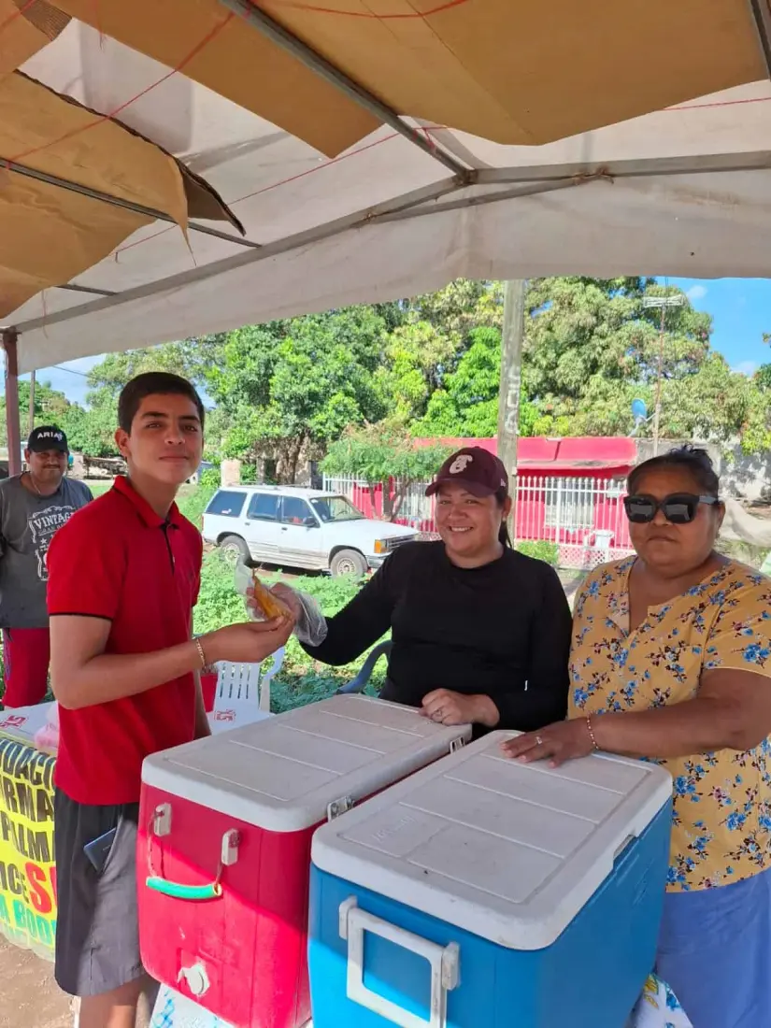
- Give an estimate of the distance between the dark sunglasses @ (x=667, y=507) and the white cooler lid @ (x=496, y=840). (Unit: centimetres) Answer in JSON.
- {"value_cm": 74.3}
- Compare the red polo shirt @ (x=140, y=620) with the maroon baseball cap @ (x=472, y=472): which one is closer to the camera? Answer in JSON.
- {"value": "red polo shirt"}
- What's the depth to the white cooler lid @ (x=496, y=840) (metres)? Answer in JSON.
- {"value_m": 1.242}
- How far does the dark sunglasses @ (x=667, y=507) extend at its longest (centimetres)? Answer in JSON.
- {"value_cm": 17.6}
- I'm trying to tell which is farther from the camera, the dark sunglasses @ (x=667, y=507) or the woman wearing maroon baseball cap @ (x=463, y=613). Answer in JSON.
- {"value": "woman wearing maroon baseball cap"}
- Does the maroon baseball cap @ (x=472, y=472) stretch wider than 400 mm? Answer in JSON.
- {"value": false}
